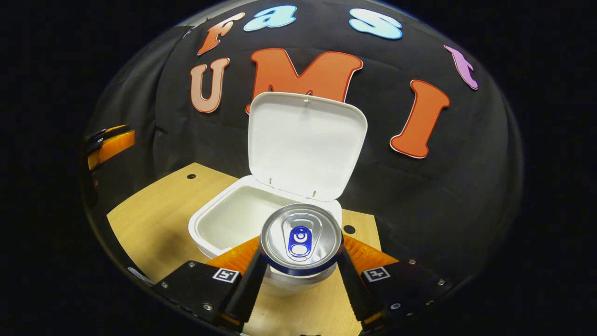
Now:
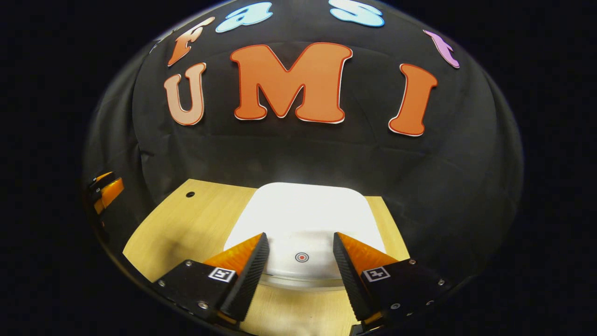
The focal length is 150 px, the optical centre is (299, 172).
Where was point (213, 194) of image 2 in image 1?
[212, 180]
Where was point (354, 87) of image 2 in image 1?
[360, 99]
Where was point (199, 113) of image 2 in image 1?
[216, 103]
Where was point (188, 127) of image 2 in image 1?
[203, 114]
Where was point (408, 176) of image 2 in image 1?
[404, 198]
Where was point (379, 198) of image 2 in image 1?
[372, 217]
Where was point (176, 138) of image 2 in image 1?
[190, 122]
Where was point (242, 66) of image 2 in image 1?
[259, 66]
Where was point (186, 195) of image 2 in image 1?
[187, 176]
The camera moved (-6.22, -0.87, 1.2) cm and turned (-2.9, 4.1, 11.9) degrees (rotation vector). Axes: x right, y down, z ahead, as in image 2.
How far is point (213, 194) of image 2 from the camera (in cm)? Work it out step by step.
Match in image 1: (212, 180)
Lens distortion: too large to triangulate
Depth by eye ≈ 64.2 cm
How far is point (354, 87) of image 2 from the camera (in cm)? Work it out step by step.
Match in image 1: (360, 99)
Lens distortion: too large to triangulate
Depth by eye ≈ 33.8 cm
